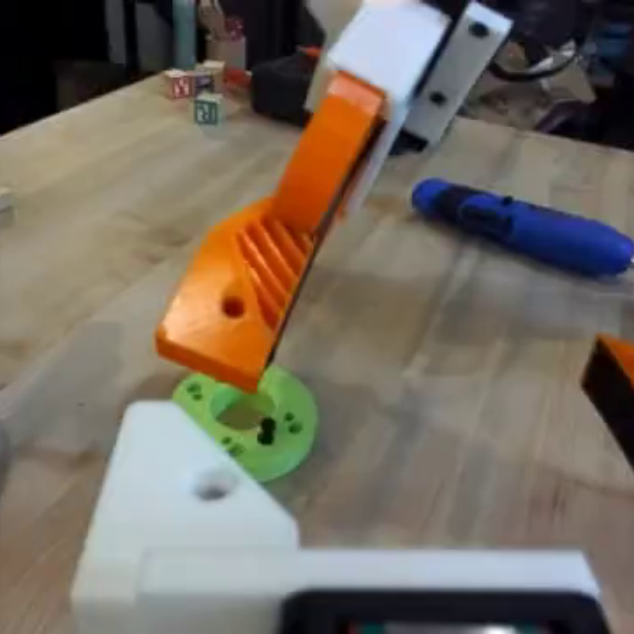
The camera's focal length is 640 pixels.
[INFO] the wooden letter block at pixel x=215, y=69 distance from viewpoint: 92.5 cm
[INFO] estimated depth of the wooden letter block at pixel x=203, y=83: 89.9 cm
